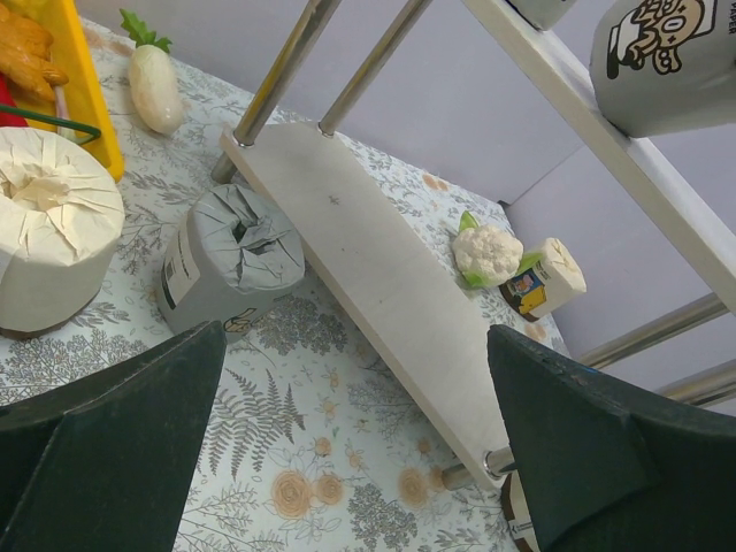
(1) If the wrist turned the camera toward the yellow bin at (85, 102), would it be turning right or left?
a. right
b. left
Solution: b.
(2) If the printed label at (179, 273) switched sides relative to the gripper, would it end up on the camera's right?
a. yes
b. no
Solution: a.
